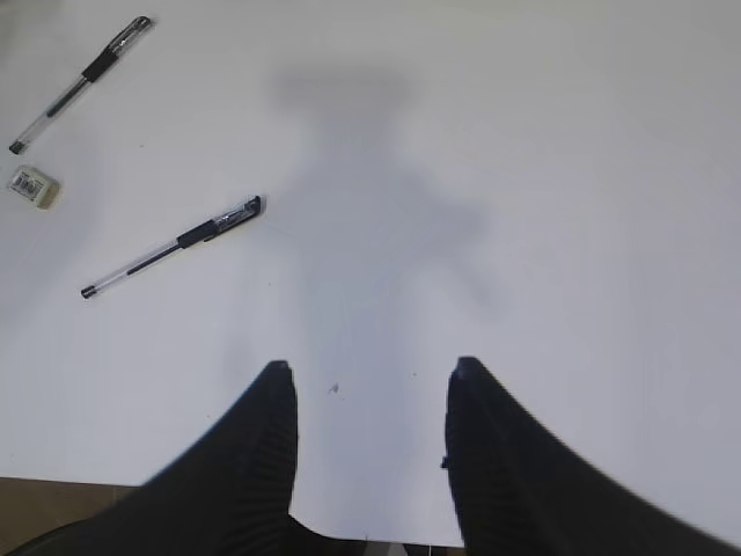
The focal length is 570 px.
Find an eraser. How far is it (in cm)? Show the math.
Location: (32, 185)
Edge pixels: (14, 174), (54, 199)
Span in pixels = √((54 - 14)² + (199 - 174)²) = 47 px
Actual span ≈ 3.5 cm
Depth = focal length · actual span / span in pixels = 570 · 3.5 / 47 = 42.4 cm
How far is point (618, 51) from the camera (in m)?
0.40
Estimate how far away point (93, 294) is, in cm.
43.3
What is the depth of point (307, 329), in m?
0.41
